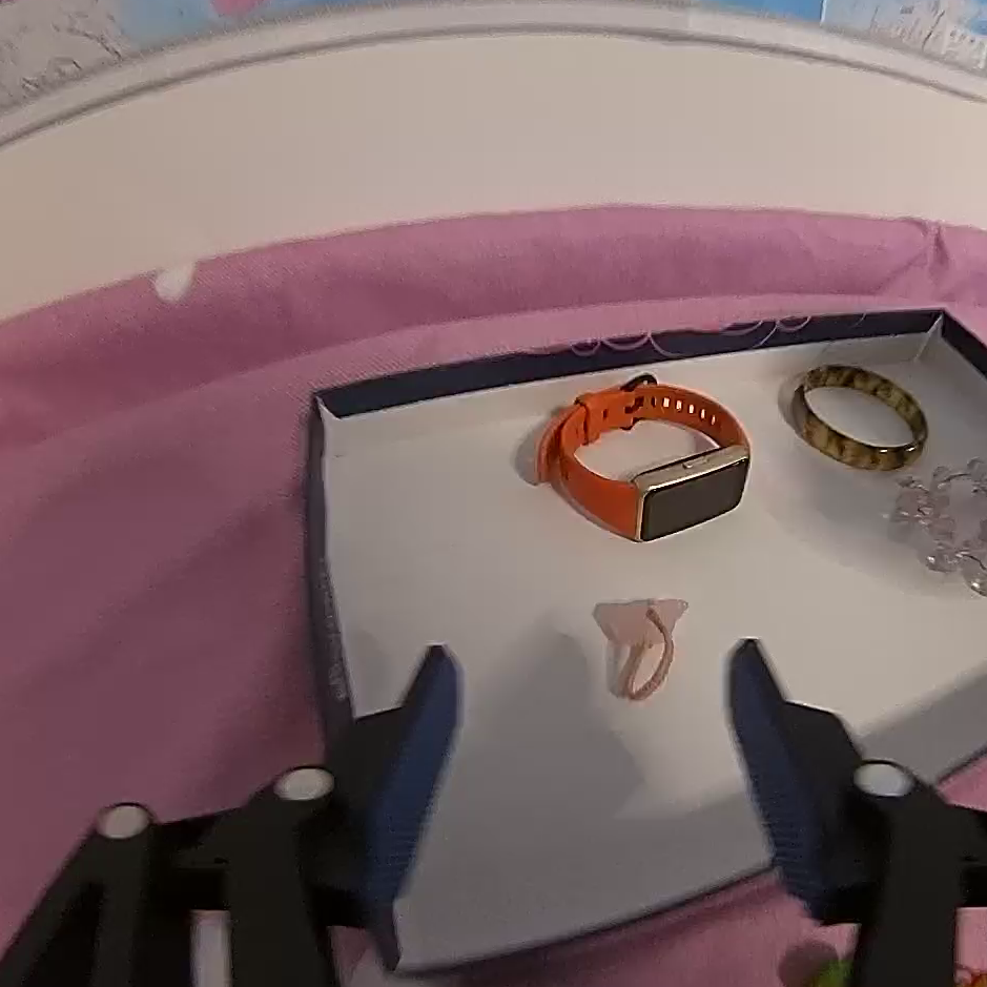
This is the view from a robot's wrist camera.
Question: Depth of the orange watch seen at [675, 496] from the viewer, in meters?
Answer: 0.199 m

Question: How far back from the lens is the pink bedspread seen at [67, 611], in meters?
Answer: 0.165 m

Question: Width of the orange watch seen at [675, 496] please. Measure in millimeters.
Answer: 66 mm

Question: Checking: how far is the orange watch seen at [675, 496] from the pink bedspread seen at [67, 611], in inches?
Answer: 8.4 in

